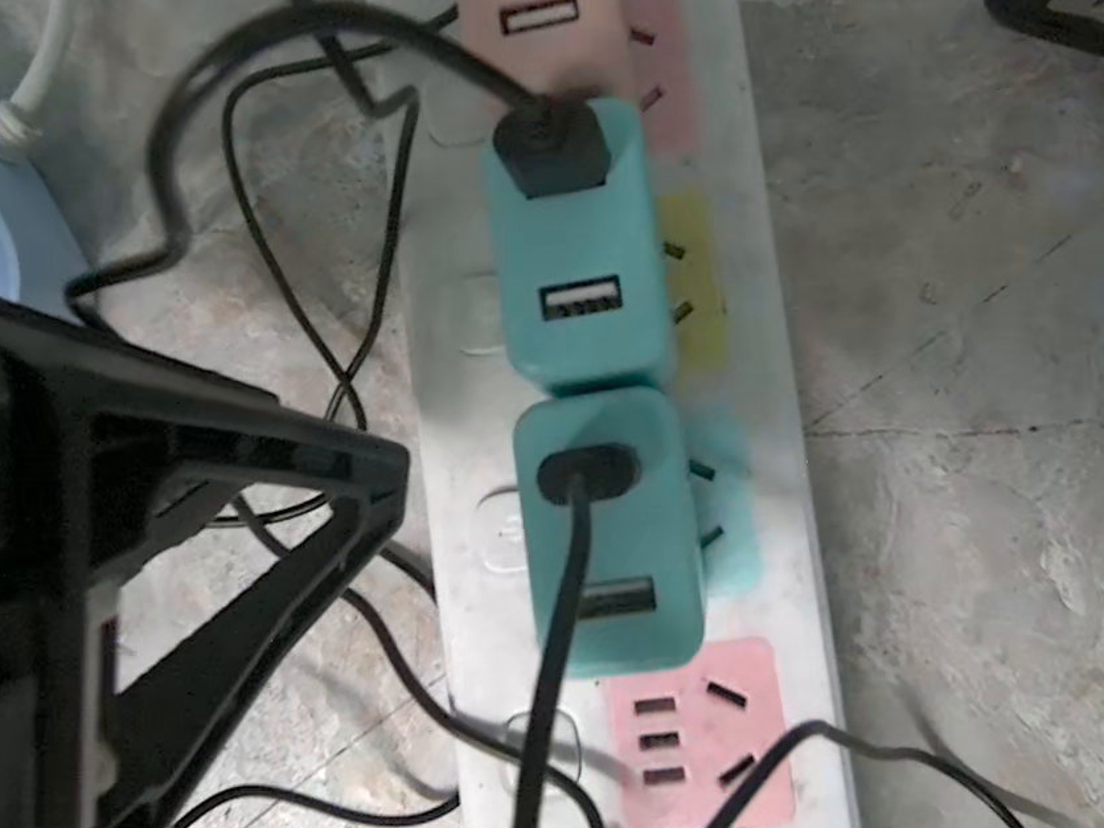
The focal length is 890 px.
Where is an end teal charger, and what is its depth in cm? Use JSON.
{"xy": [641, 504], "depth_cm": 13.3}
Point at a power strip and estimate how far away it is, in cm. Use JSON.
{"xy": [766, 607], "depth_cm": 17.3}
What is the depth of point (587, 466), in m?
0.132
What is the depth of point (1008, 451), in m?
0.198
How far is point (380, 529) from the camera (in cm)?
15.4
